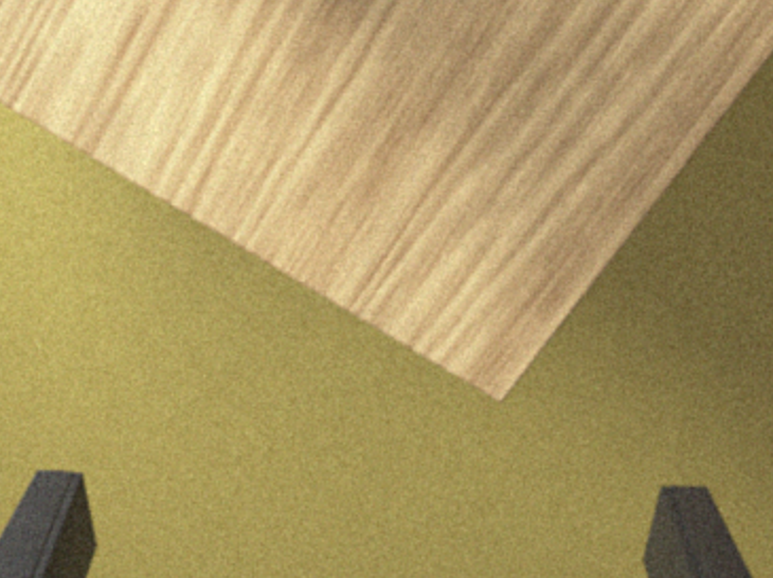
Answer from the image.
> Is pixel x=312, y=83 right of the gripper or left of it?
Left.
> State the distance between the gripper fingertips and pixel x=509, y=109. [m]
Around 0.339 m.
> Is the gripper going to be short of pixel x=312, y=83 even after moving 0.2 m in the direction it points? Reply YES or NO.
YES.
